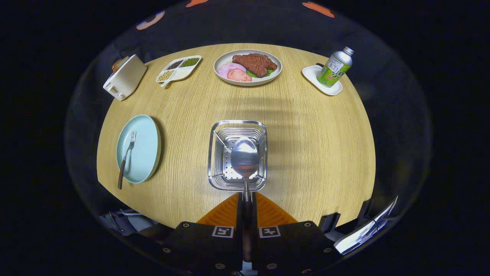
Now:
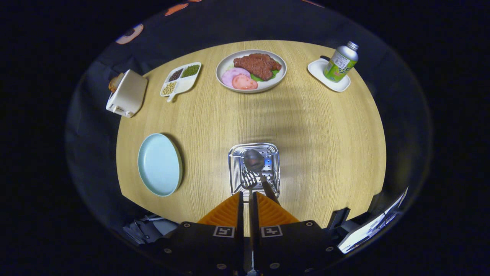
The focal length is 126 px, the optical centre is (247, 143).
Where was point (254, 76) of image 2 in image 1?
[250, 72]
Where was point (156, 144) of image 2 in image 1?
[140, 126]
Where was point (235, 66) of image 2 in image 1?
[233, 61]
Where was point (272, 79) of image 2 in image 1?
[266, 76]
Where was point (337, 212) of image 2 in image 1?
[327, 217]
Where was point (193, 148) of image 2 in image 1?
[175, 134]
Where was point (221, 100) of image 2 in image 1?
[213, 90]
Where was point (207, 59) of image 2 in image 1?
[208, 54]
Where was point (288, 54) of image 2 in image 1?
[286, 58]
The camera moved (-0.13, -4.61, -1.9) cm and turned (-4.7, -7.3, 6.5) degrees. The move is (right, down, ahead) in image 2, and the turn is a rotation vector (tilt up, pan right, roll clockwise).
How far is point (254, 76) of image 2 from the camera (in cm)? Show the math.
In image 1: (250, 72)
Lens distortion: too large to triangulate
Depth ≈ 30.4 cm
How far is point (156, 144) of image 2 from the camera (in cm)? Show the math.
In image 1: (140, 126)
Lens distortion: too large to triangulate
Depth ≈ 32.3 cm
